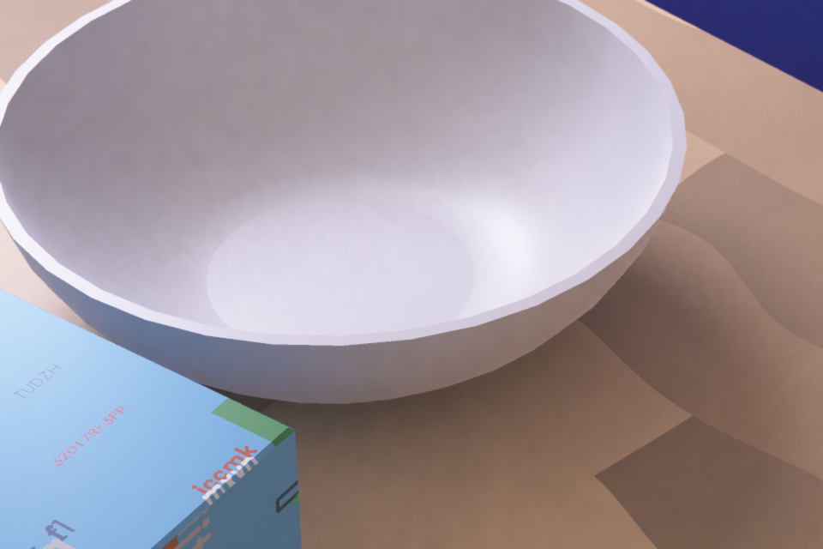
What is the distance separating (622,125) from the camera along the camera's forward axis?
0.515 metres

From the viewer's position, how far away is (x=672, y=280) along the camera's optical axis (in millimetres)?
521

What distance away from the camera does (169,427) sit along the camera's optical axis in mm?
371

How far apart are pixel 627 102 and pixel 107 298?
138mm

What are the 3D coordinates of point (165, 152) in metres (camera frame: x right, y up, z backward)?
(-0.059, 0.029, -0.538)

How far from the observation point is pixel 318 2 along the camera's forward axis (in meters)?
0.553

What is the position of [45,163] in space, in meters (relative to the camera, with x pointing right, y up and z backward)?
(-0.083, 0.025, -0.509)

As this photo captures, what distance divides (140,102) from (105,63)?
0.013 m

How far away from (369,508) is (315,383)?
3.2cm

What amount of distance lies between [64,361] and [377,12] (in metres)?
0.193

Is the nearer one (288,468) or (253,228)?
(288,468)

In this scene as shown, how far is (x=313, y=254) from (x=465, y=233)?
3.6 cm

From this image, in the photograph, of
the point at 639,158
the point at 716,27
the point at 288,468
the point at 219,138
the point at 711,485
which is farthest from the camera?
the point at 716,27

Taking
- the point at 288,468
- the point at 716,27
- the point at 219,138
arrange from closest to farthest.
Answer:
the point at 288,468 → the point at 219,138 → the point at 716,27

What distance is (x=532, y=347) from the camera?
1.522 feet

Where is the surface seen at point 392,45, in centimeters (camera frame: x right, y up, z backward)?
(-0.5, 5.6, -55.4)

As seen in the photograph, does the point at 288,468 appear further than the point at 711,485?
No

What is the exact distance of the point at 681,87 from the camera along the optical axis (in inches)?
23.06

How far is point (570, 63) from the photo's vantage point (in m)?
0.533

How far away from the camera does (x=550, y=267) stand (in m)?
0.509

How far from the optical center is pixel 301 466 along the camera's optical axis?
0.471m

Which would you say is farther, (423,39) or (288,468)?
(423,39)

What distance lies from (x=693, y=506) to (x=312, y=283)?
0.350 ft
